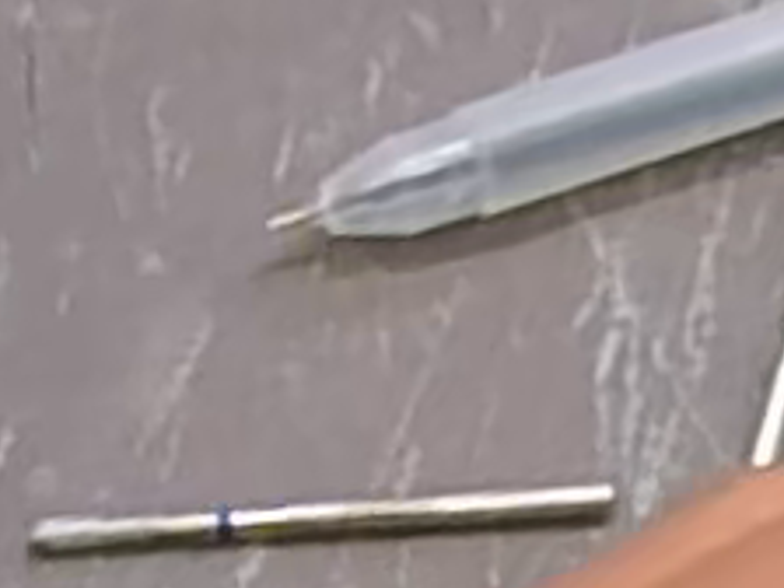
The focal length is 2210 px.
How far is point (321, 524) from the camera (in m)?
0.166
